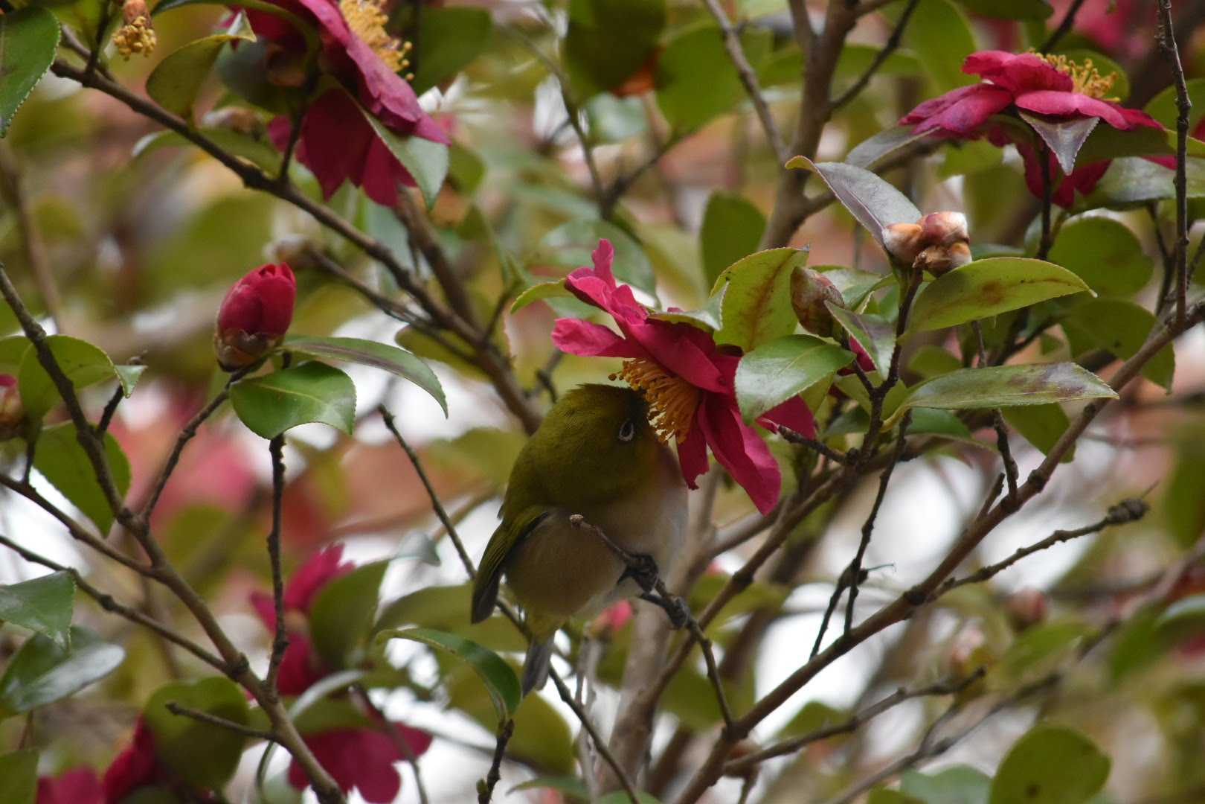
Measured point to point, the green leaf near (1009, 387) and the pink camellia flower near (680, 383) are 108 millimetres apart.
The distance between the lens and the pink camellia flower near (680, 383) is 597 millimetres.
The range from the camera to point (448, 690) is 774 millimetres.
